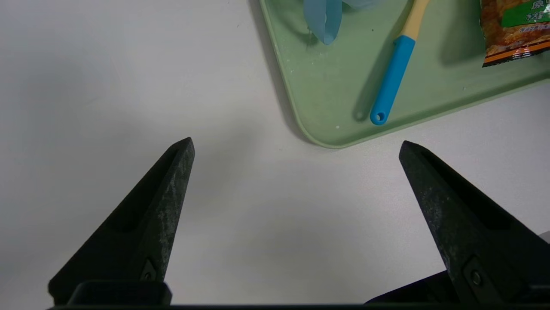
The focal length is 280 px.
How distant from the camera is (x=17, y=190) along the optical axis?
0.211 metres

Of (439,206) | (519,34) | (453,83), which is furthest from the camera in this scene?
(453,83)

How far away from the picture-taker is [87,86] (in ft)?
0.695

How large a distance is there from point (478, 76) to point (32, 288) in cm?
41.2

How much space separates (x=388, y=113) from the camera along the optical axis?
0.217m

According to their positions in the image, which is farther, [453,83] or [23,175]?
[453,83]

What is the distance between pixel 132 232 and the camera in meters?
0.073

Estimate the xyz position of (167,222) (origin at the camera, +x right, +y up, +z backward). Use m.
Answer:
(-0.035, -0.021, -0.090)

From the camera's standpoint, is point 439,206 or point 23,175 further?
point 23,175

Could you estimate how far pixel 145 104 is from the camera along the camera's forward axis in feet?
0.712

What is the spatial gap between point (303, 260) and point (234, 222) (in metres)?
0.069

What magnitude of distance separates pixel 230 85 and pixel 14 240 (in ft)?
0.677

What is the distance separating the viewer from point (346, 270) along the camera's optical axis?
0.245 m

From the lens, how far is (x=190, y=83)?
0.220 metres

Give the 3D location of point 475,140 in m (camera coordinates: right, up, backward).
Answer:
(0.183, 0.015, -0.250)

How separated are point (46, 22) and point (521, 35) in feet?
1.152

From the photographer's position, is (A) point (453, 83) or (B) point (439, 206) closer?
(B) point (439, 206)

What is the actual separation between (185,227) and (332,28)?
0.630 feet

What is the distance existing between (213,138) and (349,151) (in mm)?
115

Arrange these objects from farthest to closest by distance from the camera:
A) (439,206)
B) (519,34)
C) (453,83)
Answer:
(453,83)
(519,34)
(439,206)

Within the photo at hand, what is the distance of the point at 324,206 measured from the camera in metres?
0.239

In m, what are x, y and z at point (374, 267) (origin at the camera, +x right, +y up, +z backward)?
(0.090, -0.099, -0.248)

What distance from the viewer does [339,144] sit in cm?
23.2
